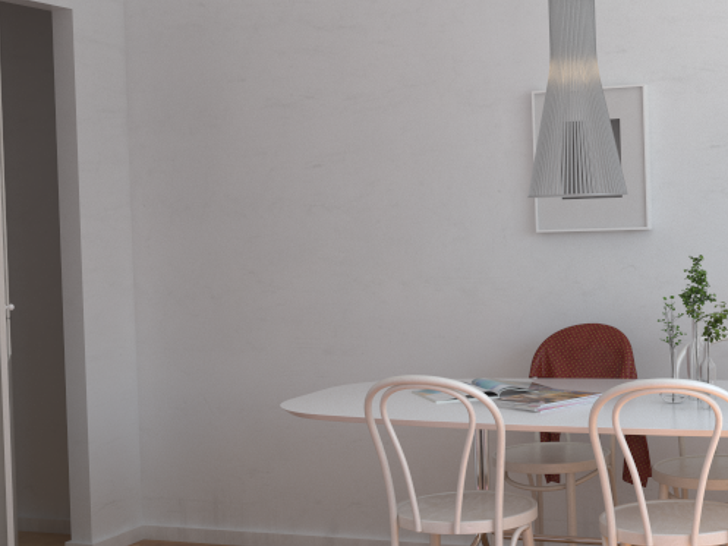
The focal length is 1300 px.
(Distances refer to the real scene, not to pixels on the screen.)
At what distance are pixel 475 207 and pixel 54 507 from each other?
237cm

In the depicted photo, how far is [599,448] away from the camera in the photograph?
10.6 ft

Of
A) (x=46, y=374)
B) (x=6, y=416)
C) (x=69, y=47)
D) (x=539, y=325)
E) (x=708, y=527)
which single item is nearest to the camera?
(x=708, y=527)

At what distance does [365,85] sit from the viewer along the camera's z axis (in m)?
5.11

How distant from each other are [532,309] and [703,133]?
917mm

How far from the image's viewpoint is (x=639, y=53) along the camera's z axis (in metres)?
4.62

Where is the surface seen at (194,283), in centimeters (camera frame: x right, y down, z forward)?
(-70, 4, 551)

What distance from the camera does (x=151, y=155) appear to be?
5568 millimetres

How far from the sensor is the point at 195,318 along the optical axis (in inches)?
217

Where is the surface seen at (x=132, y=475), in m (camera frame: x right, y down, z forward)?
(-0.96, 0.85, 5.63)

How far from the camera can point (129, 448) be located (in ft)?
18.4

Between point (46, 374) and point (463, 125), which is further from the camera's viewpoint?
point (46, 374)

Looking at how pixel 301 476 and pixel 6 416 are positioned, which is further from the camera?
pixel 301 476

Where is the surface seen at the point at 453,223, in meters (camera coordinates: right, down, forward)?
(0.34, -0.19, 4.98)

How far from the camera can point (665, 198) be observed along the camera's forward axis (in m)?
4.60

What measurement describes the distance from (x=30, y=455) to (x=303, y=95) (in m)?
2.07

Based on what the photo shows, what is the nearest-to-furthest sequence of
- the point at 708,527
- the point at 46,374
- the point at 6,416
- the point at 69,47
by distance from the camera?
the point at 708,527 → the point at 6,416 → the point at 69,47 → the point at 46,374

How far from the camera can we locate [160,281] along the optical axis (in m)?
5.58

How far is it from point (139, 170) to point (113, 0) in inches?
28.2

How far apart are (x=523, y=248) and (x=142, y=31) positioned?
192 centimetres

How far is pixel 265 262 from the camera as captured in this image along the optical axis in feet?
17.5

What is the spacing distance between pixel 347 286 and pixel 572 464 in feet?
4.53

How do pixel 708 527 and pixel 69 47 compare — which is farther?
pixel 69 47
